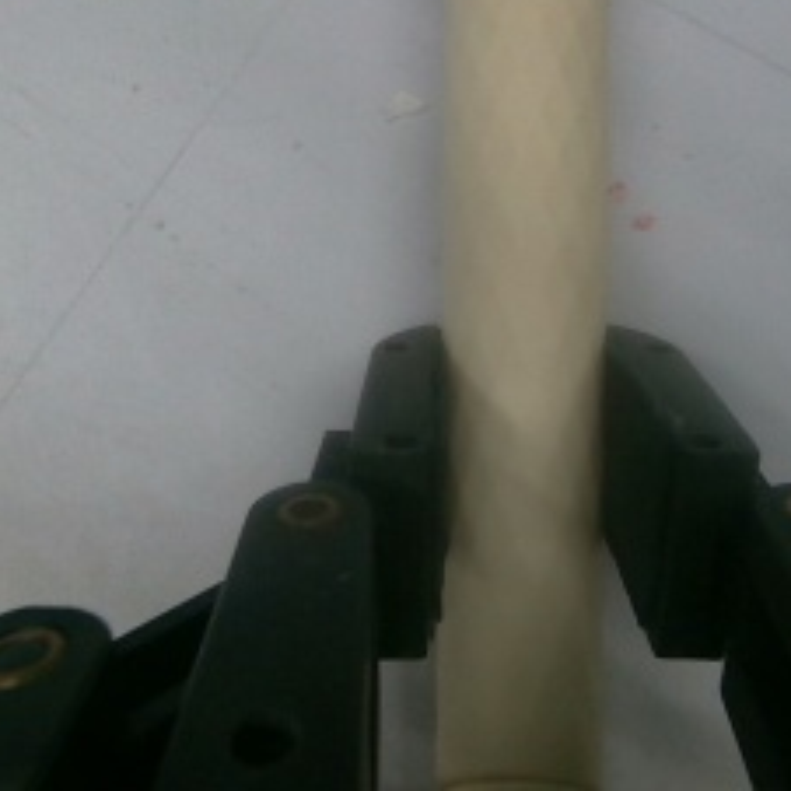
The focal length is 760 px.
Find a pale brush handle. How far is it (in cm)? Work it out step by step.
Location: (523, 302)
Opposite edges: (454, 370), (601, 372)
Size in pixels = √((601 - 454)² + (372 - 370)²) = 147 px
Physical size ≈ 1.7 cm
Depth = focal length × physical size / size in pixels = 760 × 1.7 / 147 = 8.8 cm
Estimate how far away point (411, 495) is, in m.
0.072
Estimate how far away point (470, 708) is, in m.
0.082
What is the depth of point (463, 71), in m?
0.090
